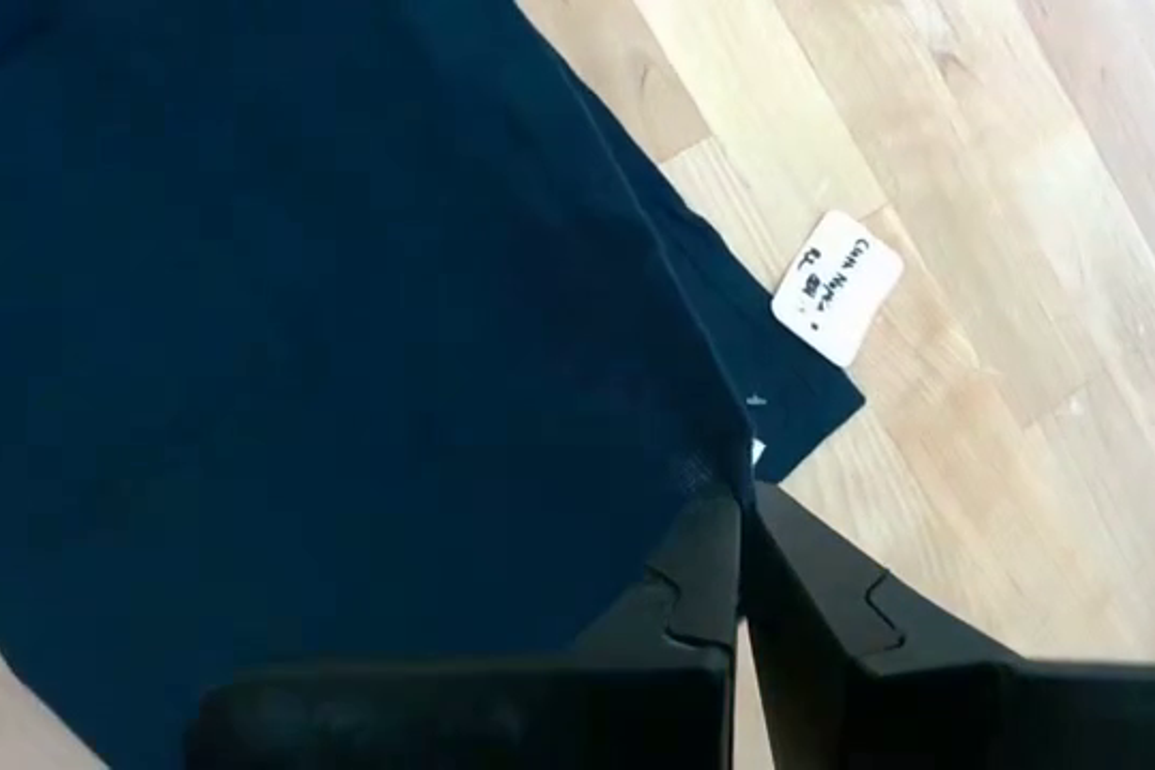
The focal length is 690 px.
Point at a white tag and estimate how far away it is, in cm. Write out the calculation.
Pixel: (841, 276)
Edges: (796, 262), (875, 309)
Apparent size = sqrt((875 - 796)^2 + (309 - 262)^2) = 92 px
Actual size ≈ 3.3 cm
Distance = focal length * actual size / apparent size = 690 * 3.3 / 92 = 24.8 cm
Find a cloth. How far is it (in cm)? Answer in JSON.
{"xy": [390, 343], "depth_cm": 20.4}
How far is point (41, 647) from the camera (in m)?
0.178
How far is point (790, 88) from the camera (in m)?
0.243
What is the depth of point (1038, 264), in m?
0.262
